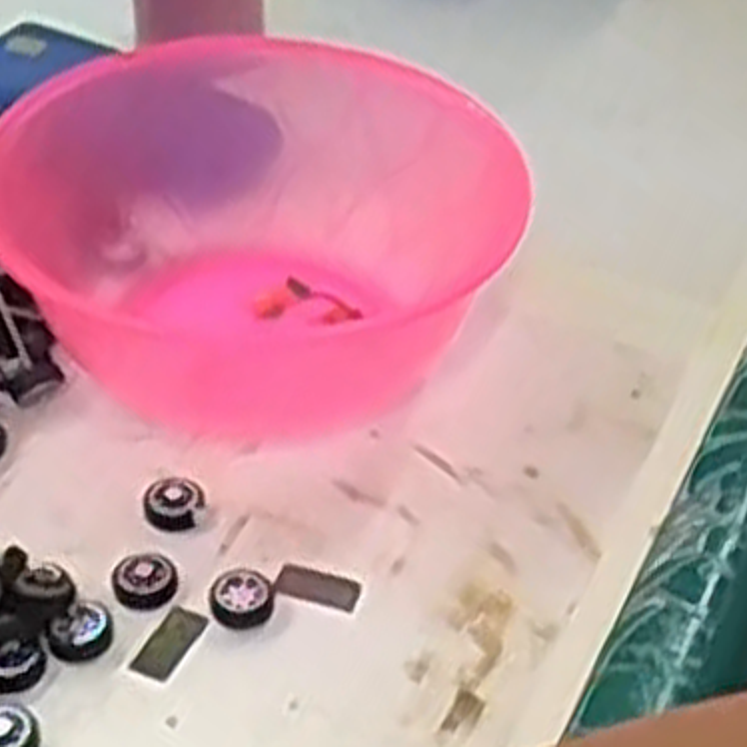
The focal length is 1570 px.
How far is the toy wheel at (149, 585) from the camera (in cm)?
50.3
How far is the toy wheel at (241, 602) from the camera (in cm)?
50.0
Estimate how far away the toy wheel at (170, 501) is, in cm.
53.3
